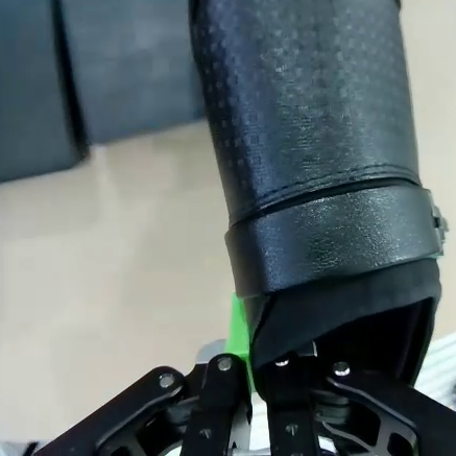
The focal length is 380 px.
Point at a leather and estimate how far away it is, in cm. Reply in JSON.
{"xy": [297, 43], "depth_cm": 9.2}
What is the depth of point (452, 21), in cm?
45.3
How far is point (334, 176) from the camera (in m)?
0.09
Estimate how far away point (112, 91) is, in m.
0.32
